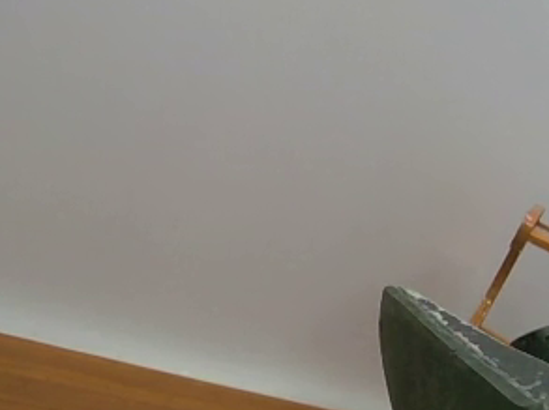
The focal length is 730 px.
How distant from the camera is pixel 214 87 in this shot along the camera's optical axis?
72.3 centimetres

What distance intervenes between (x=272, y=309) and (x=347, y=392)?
0.501 feet

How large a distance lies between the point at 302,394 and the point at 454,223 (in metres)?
0.264

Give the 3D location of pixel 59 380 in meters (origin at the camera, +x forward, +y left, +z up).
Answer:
(0.693, 0.208, -0.170)

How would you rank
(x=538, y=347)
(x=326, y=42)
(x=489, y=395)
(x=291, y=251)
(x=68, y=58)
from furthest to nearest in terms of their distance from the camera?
(x=291, y=251)
(x=326, y=42)
(x=68, y=58)
(x=538, y=347)
(x=489, y=395)

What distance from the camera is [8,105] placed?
2.226 ft

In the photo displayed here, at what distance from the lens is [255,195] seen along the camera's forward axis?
0.777 m

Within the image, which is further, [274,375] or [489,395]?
[274,375]

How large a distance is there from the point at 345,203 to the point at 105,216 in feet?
0.849

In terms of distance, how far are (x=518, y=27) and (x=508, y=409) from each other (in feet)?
2.473

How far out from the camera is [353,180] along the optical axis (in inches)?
31.47

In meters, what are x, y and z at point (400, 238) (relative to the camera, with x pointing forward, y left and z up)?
(0.841, -0.139, -0.038)

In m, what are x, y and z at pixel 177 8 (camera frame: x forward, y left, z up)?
(0.685, 0.093, 0.187)

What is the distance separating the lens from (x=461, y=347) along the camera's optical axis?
111 millimetres

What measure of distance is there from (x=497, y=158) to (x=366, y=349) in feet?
0.881

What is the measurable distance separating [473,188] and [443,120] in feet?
0.303

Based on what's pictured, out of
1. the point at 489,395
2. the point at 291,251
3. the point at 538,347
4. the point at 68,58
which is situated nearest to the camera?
the point at 489,395

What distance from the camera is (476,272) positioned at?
885 mm

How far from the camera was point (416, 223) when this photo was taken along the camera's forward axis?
2.756 ft

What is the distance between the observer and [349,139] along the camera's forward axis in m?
0.781

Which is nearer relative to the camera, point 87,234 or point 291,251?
point 87,234

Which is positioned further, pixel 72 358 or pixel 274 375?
pixel 274 375

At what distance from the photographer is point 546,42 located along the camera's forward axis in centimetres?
79.5
